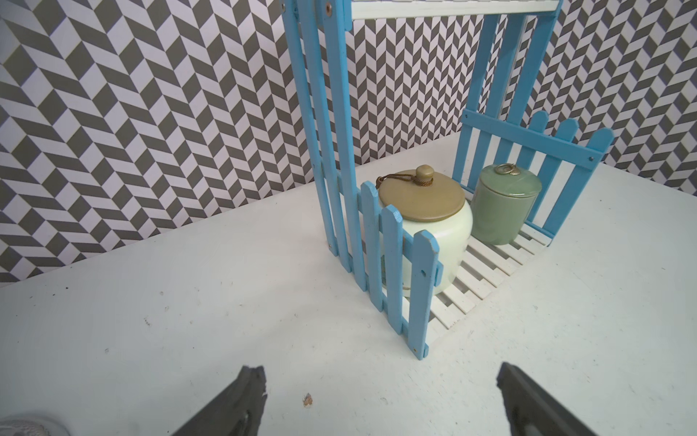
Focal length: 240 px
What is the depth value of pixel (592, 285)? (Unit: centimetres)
About 33.8 cm
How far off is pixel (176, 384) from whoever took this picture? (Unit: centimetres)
About 25.9 cm
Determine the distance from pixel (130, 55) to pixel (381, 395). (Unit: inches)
About 19.7 in
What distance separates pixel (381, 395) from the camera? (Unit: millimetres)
About 245 mm
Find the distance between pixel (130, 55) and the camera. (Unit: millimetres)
About 321 mm
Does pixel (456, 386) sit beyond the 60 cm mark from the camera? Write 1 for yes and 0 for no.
0
